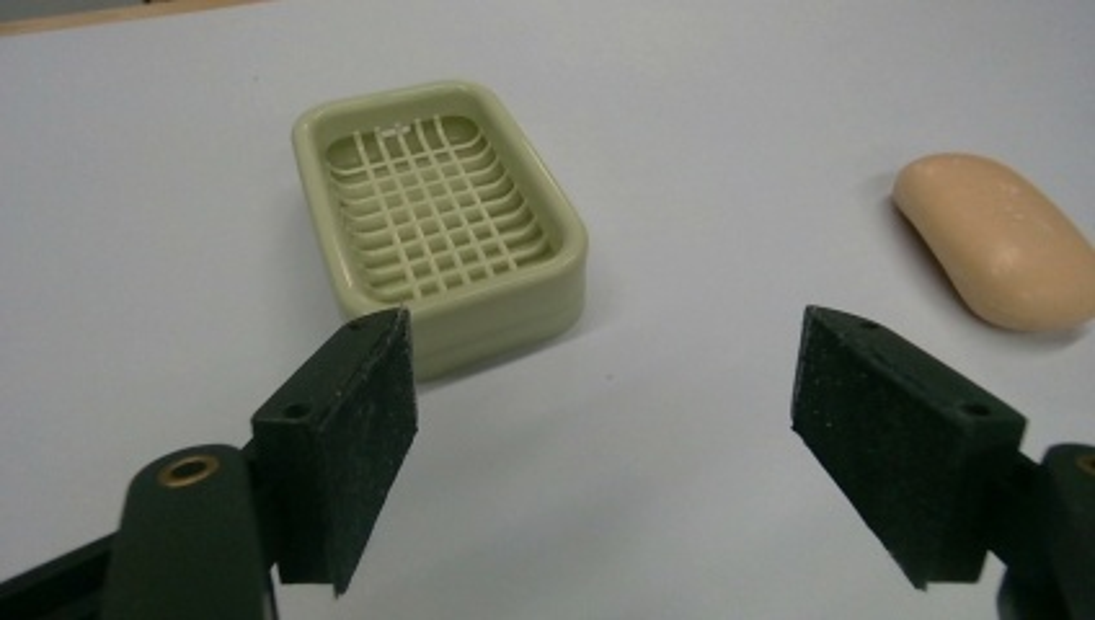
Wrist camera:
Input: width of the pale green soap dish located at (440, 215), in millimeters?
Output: 83mm
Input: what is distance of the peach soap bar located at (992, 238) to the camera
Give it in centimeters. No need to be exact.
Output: 21cm
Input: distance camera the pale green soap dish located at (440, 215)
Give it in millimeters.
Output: 213mm
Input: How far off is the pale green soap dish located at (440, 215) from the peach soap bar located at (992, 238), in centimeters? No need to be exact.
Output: 21cm
